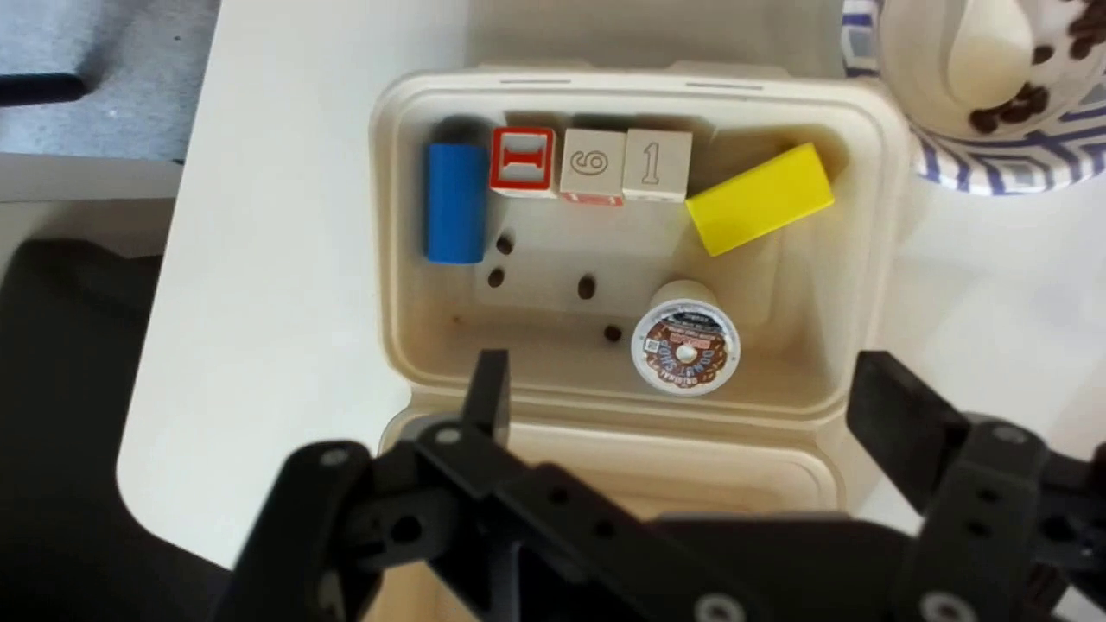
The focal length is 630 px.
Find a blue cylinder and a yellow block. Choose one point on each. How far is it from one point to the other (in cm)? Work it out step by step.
Blue cylinder: at (454, 161), depth: about 31.8 cm
Yellow block: at (778, 193), depth: about 29.2 cm
Gap across the image: about 15.4 cm
Depth gap = 31.8 - 29.2 = 2.6 cm
Distance = sqrt(gap across the image^2 + depth gap^2) = sqrt(15.4^2 + 2.6^2) = 15.6 cm
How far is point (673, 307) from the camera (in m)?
0.30
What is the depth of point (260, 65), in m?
0.35
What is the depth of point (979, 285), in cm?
31.9
